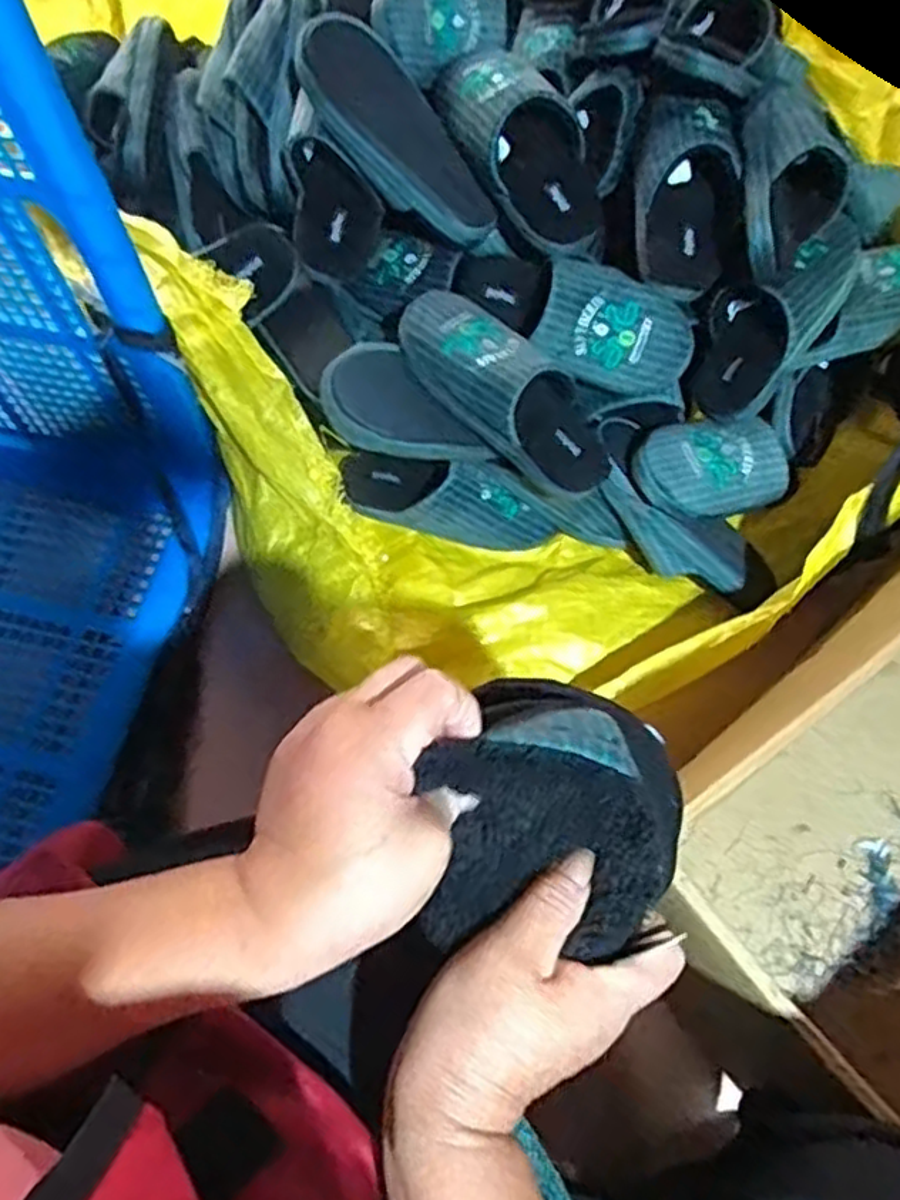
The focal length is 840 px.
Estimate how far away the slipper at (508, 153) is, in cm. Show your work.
Opposite edges: (467, 57), (591, 247)
Physical size parallel to the image plane ~ 23.7 cm
Size in pixels = sqrt((591 - 467)**2 + (247 - 57)**2) = 227 px
Distance from the camera = focal length * physical size / size in pixels = 840 * 23.7 / 227 = 87.7 cm
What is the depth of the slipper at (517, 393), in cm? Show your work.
Opposite edges: (407, 305), (605, 479)
Physical size parallel to the image plane ~ 26.4 cm
Size in pixels = sqrt((605 - 407)**2 + (479 - 305)**2) = 264 px
Distance from the camera = focal length * physical size / size in pixels = 840 * 26.4 / 264 = 84.0 cm
